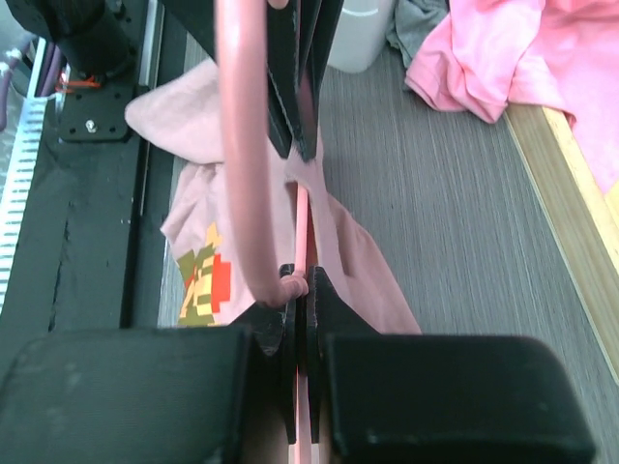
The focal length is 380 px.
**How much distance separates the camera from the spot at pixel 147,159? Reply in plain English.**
Relative to the camera, the spot at pixel 147,159 sits at a depth of 15.1 inches.

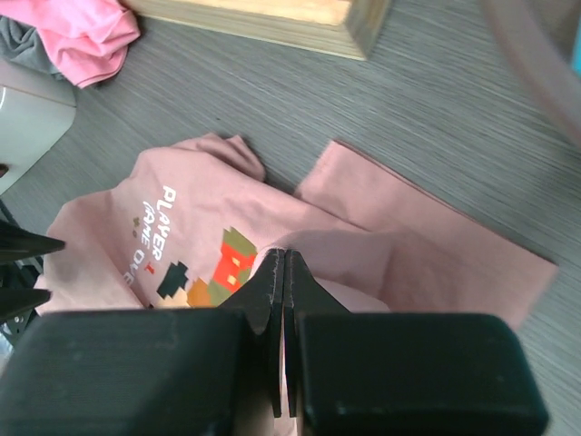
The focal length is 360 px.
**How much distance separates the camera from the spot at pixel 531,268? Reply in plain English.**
Relative to the camera, the spot at pixel 531,268 sits at a depth of 8.1 inches.

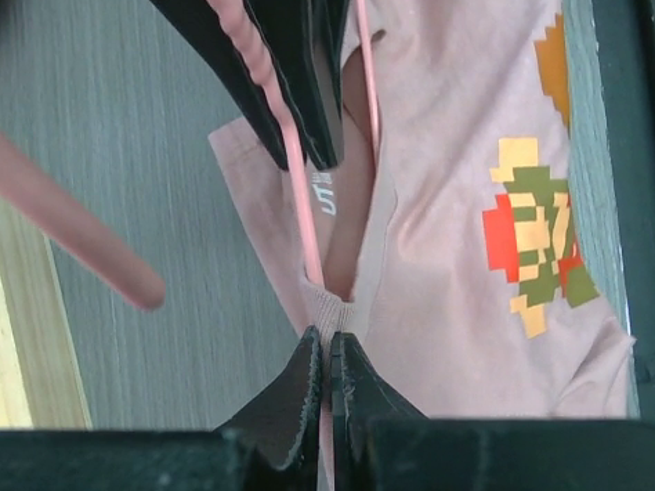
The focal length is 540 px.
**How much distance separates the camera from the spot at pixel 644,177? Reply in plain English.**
Relative to the camera, the spot at pixel 644,177 sits at a depth of 12.4 inches.

